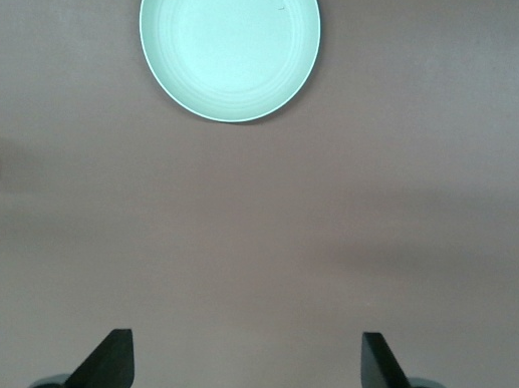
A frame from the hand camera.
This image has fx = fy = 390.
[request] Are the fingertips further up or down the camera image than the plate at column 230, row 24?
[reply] Down
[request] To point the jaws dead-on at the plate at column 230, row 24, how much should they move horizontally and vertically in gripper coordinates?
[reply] Left 4.6 cm, up 24.6 cm
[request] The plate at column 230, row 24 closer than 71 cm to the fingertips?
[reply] Yep
